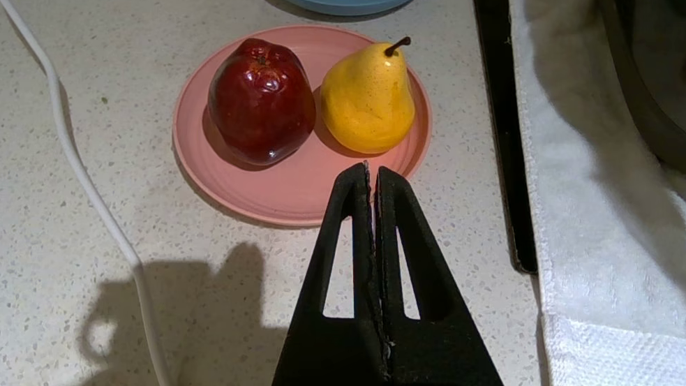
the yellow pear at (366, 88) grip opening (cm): 6.3
